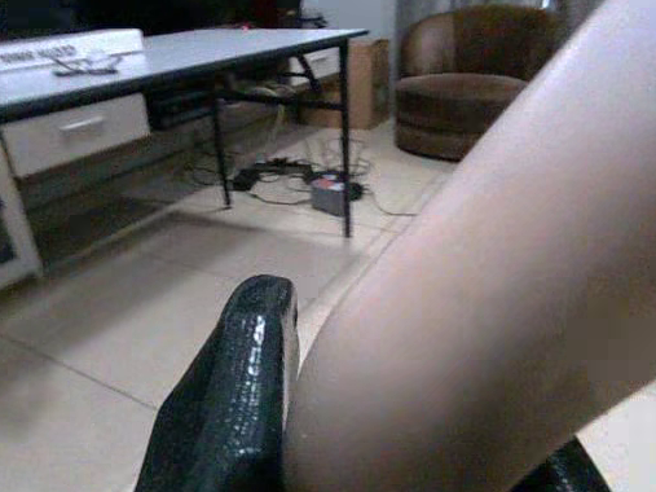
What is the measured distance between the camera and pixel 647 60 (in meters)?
0.056

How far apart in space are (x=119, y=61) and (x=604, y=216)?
3.353 ft

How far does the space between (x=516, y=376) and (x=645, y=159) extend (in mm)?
27

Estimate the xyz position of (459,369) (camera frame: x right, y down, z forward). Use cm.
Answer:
(1.5, 1.5, 6.2)

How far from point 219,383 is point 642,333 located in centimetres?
4.9

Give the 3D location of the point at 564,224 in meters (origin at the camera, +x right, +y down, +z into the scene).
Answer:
(0.026, -0.002, 0.058)

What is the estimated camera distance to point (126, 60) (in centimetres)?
107.1

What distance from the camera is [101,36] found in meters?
1.116

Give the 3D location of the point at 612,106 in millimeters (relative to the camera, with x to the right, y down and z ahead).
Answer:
(30, -15, 57)

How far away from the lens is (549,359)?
0.060m

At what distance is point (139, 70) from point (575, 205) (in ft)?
3.261

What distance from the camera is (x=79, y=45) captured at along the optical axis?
1.088 meters

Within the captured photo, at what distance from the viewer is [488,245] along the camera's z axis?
0.204ft

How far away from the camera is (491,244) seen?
62mm

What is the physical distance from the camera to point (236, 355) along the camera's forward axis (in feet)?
0.218

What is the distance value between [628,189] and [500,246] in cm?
1.4

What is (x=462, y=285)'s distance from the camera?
6.3 centimetres
